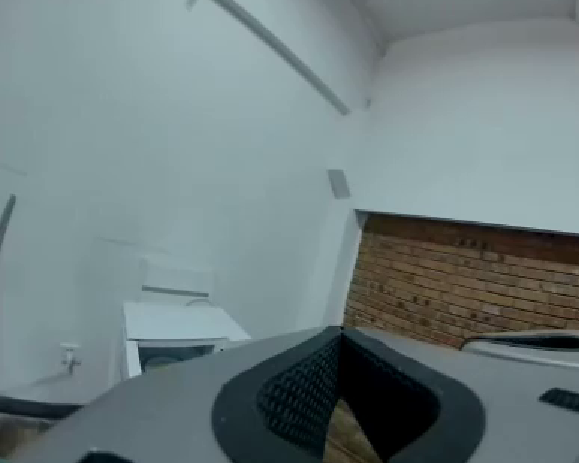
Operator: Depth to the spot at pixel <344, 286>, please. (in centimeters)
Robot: About 158.7 cm
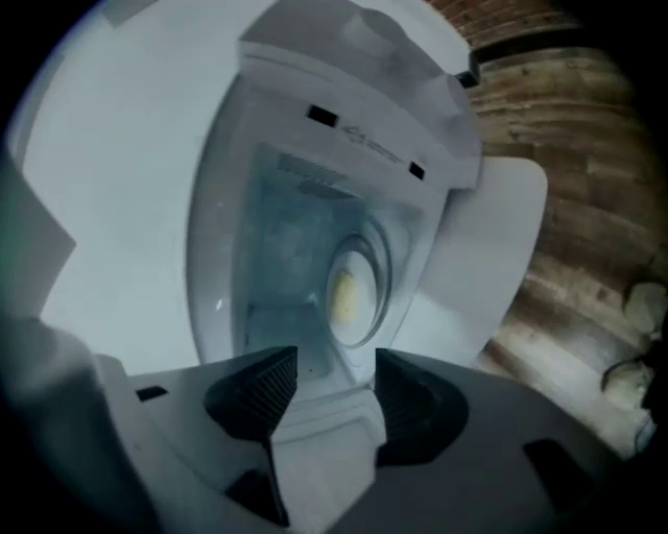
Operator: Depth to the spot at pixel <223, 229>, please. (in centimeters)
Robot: About 9.2 cm
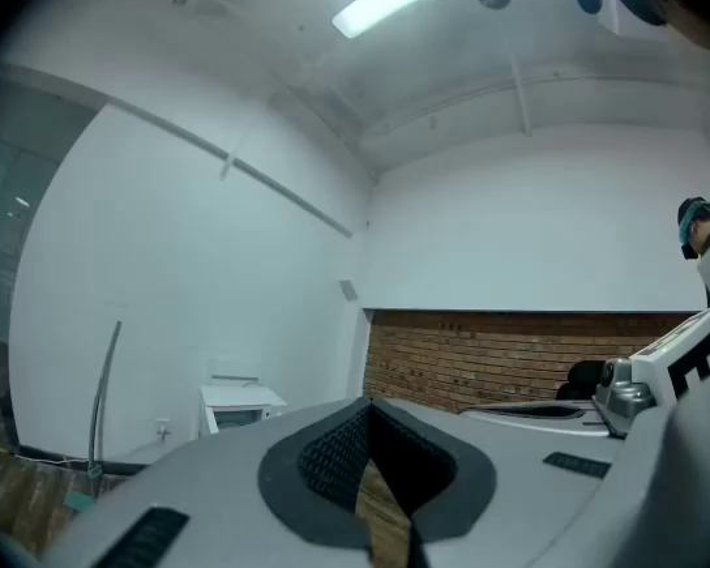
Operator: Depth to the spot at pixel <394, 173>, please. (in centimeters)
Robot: About 211.3 cm
